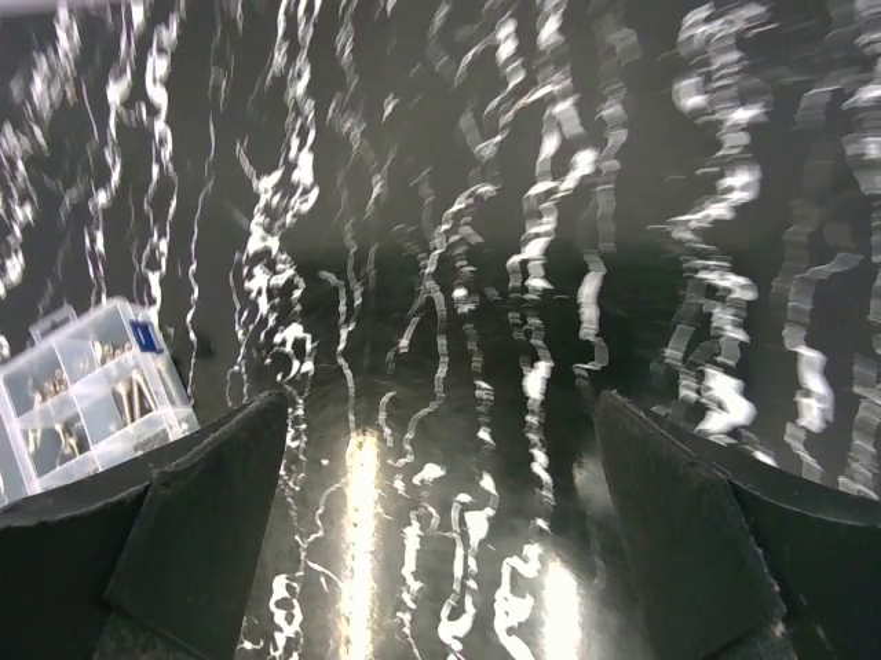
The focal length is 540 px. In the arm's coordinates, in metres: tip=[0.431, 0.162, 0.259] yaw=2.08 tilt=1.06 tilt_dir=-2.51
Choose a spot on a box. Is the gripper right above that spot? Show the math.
Box: pixel (92, 398)
Where the gripper would land: (515, 420)
Offset right in the image ≈ -0.348 m
Offset up in the image ≈ 0.021 m
Image right, in the arm's axes = (cos(yaw), sin(yaw)) = (cos(2.08), sin(2.08)) = (-0.487, 0.873)
Image up, in the arm's axes = (-sin(yaw), cos(yaw)) = (-0.873, -0.487)
Move = offset right · image right + offset up · image up = -0.348 · (-0.487, 0.873) + 0.021 · (-0.873, -0.487) = (0.151, -0.314) m
Goal = tip + move = (0.431, 0.162) + (0.151, -0.314) = (0.582, -0.152) m
Distance to move = √(0.151² + (-0.314)²) = 0.348 m
Lined up (within 0.02 m)? 0.348 ≥ 0.02, so no
